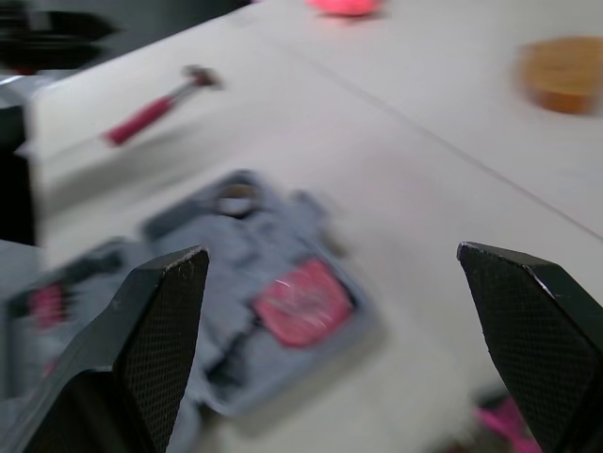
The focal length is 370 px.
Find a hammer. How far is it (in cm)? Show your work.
Pixel: (202, 77)
Edges: (104, 134), (212, 71)
Apparent size = sqrt((212 - 104)**2 + (134 - 71)**2) = 125 px
Actual size ~ 17.9 cm
Distance = focal length * actual size / apparent size = 370 * 17.9 / 125 = 53.0 cm
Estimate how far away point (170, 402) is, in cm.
7.2
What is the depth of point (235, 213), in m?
0.338
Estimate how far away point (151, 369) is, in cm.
6.4
